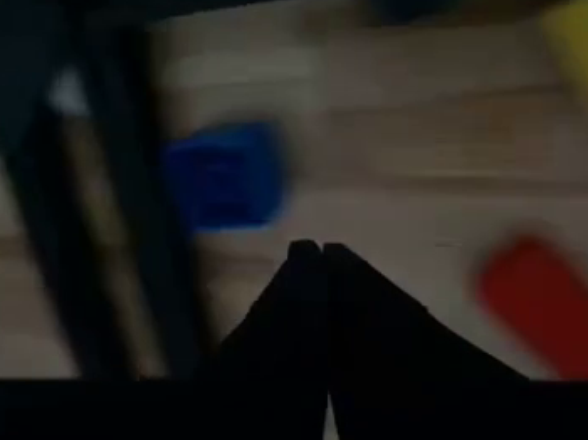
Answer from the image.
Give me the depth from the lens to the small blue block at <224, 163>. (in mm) Close to 177 millimeters.
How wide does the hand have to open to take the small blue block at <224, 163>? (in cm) 3.8 centimeters
